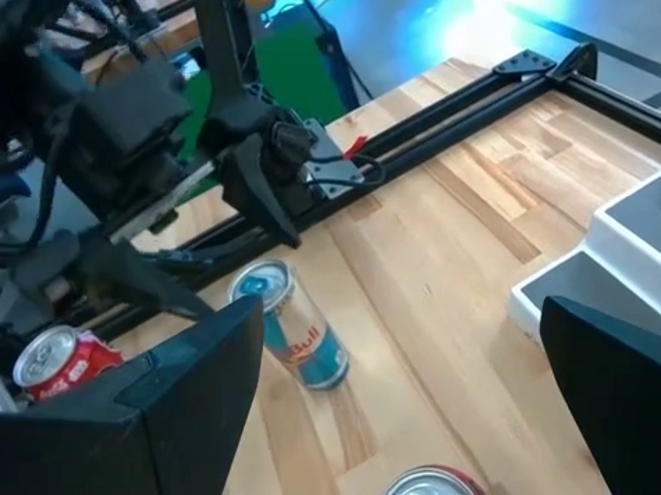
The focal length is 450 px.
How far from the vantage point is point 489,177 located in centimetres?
50.8

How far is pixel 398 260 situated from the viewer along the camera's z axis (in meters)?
0.479

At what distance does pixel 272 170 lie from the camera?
0.491 metres

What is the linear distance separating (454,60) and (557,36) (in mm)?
1790

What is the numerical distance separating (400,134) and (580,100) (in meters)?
0.227

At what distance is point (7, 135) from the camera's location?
269 mm

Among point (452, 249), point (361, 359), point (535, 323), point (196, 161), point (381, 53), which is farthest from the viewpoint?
point (381, 53)

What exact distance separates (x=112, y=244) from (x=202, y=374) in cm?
21.2

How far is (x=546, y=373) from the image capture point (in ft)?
1.144

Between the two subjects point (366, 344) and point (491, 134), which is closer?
point (366, 344)

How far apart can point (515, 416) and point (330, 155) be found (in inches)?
15.41

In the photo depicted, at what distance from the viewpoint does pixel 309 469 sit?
1.228 feet

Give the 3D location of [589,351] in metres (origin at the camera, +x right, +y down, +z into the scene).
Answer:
(0.051, 0.020, 0.084)

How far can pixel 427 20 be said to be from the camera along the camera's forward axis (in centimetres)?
262.1

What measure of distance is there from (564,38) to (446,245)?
6.913ft

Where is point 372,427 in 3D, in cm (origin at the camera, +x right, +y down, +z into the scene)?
(3.5, 15.0, 37.7)

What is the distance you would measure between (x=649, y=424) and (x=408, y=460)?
1.023 ft

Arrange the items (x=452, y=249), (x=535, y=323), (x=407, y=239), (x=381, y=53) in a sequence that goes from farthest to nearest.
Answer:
(x=381, y=53) > (x=407, y=239) > (x=452, y=249) > (x=535, y=323)

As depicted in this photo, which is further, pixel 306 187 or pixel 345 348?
pixel 306 187

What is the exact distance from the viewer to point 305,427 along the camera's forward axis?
15.69 inches

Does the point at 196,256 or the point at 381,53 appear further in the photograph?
the point at 381,53

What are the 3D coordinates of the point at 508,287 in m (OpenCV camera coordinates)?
(0.166, 0.037, 0.410)

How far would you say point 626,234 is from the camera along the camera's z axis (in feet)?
1.034
